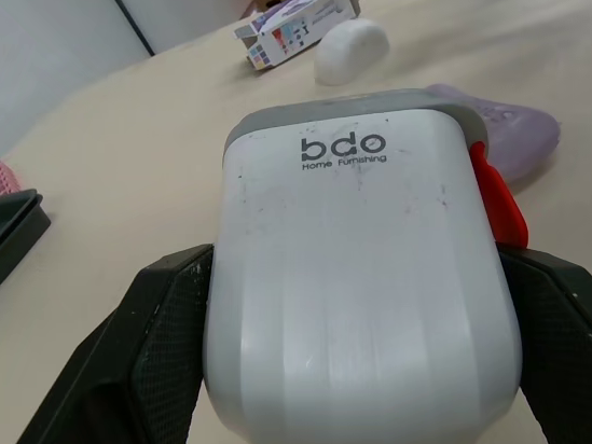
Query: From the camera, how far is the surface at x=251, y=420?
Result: 6.9 centimeters
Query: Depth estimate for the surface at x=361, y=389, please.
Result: 6.6 centimeters
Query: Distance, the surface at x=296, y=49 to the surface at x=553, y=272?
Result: 40.4 centimeters
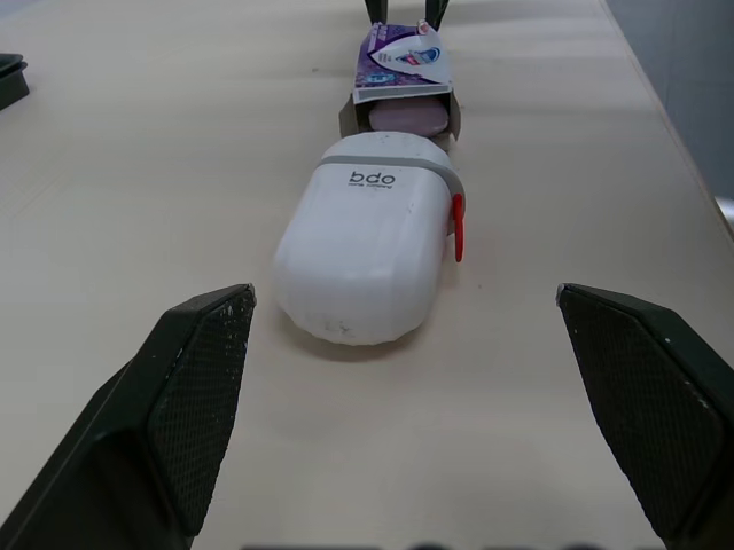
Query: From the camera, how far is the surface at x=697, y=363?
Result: 6.4 centimeters
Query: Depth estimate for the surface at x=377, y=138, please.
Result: 20.7 centimeters
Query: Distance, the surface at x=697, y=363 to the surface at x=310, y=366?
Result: 12.8 centimeters
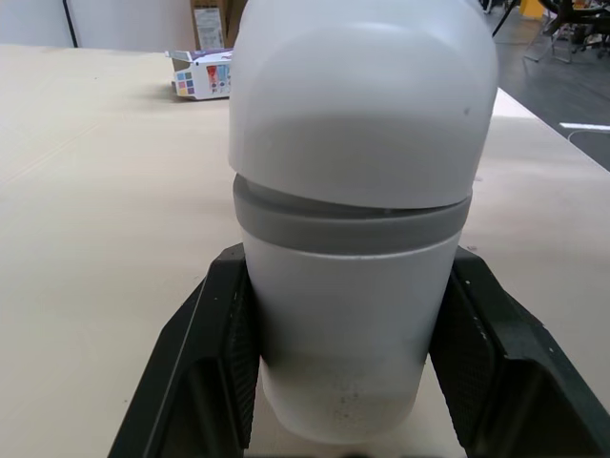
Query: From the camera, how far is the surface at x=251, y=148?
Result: 6.0 centimeters
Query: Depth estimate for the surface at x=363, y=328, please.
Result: 6.7 centimeters
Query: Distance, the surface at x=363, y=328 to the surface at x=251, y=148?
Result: 3.7 centimeters
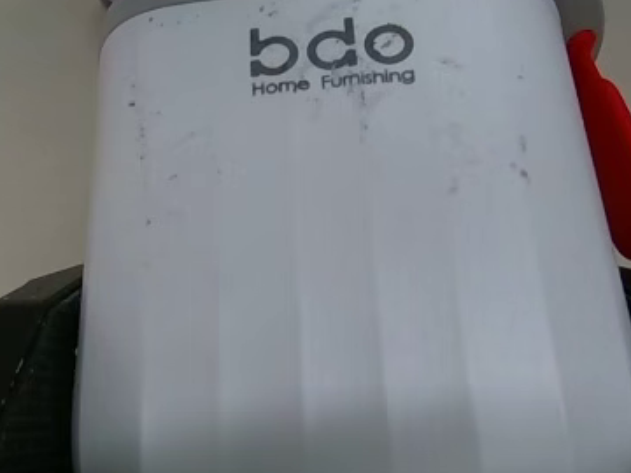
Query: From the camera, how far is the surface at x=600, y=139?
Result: 8.8 centimeters
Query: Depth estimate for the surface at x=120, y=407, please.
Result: 6.6 centimeters
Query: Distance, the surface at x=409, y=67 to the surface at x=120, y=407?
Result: 4.9 centimeters
